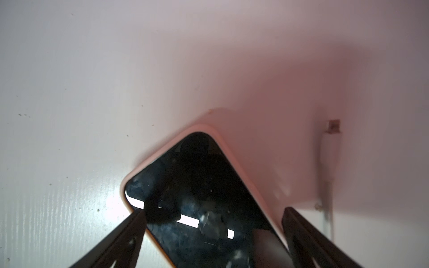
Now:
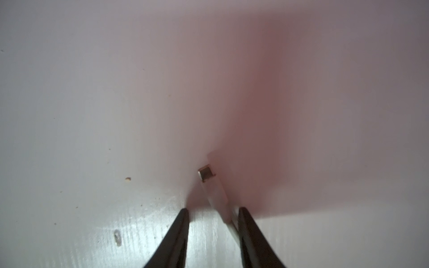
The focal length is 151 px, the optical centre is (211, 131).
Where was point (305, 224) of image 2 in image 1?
[377, 209]
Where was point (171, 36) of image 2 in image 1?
out of view
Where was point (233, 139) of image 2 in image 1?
[337, 102]
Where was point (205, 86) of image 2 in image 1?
[328, 38]
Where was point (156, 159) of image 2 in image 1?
[255, 100]
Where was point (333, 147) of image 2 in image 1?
out of view
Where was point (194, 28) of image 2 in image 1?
out of view
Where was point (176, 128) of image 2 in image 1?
[284, 73]
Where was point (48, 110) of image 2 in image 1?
[168, 17]
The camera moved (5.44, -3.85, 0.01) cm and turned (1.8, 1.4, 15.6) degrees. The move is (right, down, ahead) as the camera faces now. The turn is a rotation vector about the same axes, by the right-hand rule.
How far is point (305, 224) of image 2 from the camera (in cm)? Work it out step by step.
Match in image 1: (377, 209)
Lens distortion: small, but non-square pixels can throw off triangulation
Depth ≈ 10.3 cm
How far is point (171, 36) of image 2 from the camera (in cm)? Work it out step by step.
Match in image 1: out of view, so can't triangulate
Depth ≈ 8.7 cm
